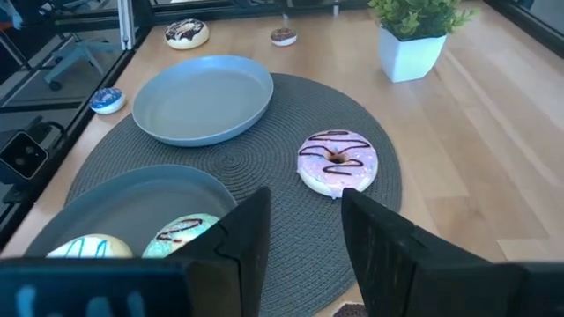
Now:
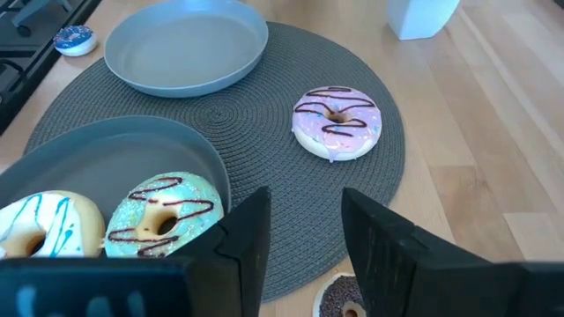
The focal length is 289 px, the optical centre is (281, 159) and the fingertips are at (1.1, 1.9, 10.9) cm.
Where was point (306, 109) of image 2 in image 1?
[308, 152]
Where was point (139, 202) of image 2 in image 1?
[166, 242]
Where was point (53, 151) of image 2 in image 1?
[91, 200]
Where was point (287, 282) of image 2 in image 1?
[298, 311]
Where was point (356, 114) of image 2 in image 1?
[353, 154]
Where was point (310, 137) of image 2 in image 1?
[313, 178]
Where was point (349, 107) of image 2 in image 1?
[347, 149]
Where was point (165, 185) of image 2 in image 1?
[187, 226]
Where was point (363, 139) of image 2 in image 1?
[361, 177]
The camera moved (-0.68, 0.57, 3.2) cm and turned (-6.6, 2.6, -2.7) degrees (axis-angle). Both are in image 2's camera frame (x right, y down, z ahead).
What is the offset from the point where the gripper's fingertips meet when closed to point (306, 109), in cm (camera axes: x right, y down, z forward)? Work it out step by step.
Match in image 1: (308, 152)
Lens distortion: small
Corrected for the turn = (308, 152) rotated by (6.6, -2.6, 2.7) degrees = (296, 120)
Parallax in y = 120 - 109 = 11 px
Pixels from centre = 120 - 159 = -39 px
Depth = (focal length · move down - pixels from centre · move ahead) / parallax = (289 · 0.57 - (-39) · 3.2) / 11 = (164.73 - (-124.8)) / 11 = 289.53 / 11 = 26.3 cm
Right of the camera = (x - centre x) · depth / focal length = (306 - 281) · 26.3 / 289 = 2.3 cm
Down from the camera = (y - centre y) · depth / focal length = (109 - 159) · 26.3 / 289 = -4.6 cm
From the fingertips = (right, down, depth) - fingertips = (2.3, -4.6, 26.3) - (1.1, 1.9, 10.9) = (1.2, -6.5, 15.4) cm
Between the fingers? no
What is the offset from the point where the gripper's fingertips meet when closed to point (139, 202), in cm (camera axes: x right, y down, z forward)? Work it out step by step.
Match in image 1: (166, 242)
Lens distortion: small, but the shift is too small to rely on once the turn is undone
Depth ≈ 20.0 cm
Right of the camera = (x - centre x) · depth / focal length = (139 - 281) · 20.0 / 289 = -9.8 cm
Down from the camera = (y - centre y) · depth / focal length = (202 - 159) · 20.0 / 289 = 3.0 cm
From the fingertips = (right, down, depth) - fingertips = (-9.8, 3.0, 20.0) - (1.1, 1.9, 10.9) = (-10.9, 1.1, 9.1) cm
Between the fingers? no
